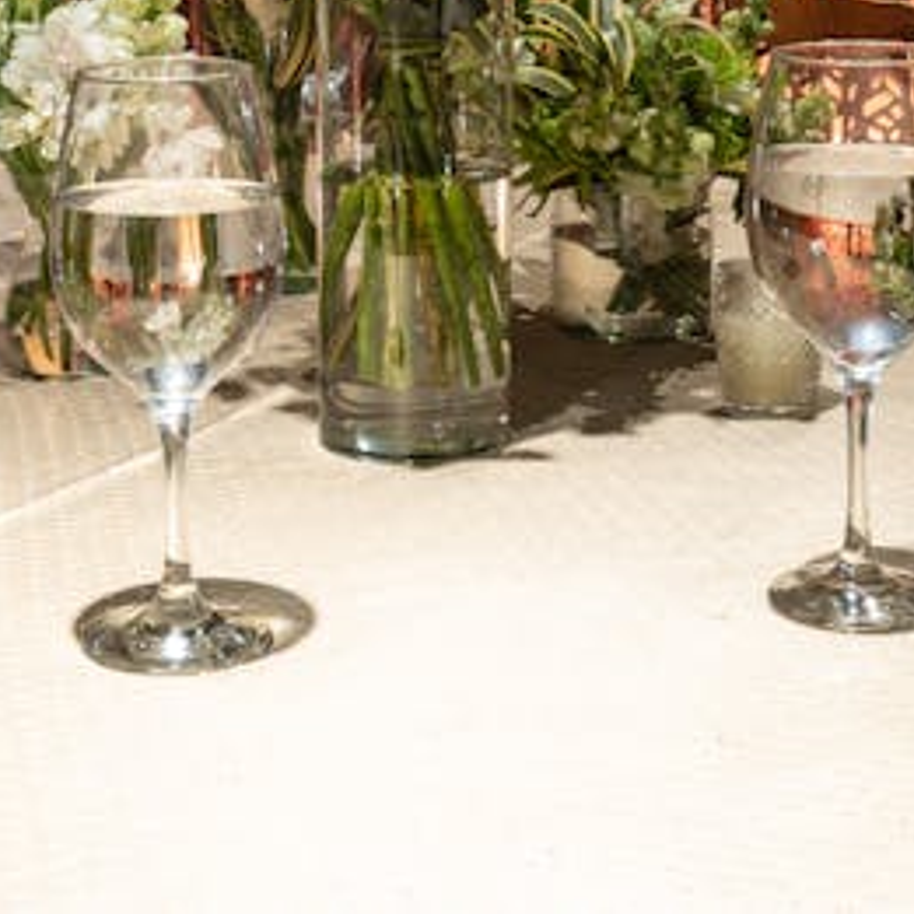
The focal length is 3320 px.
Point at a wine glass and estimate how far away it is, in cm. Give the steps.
Position in the image: (169, 316)
Edges: (155, 57), (190, 667)
Span in the image = √((190 - 155)² + (667 - 57)²) = 611 px
Physical span ≈ 21.8 cm
Distance = focal length × physical span / span in the image = 3320 × 21.8 / 611 = 118.5 cm
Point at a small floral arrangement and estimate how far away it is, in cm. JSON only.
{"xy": [36, 89], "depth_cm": 150.2}
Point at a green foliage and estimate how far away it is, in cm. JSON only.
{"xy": [635, 54], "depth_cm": 156.4}
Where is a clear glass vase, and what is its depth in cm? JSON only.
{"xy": [414, 176], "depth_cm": 143.3}
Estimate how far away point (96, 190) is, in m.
1.171
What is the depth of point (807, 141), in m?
1.217
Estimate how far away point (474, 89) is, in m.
1.441
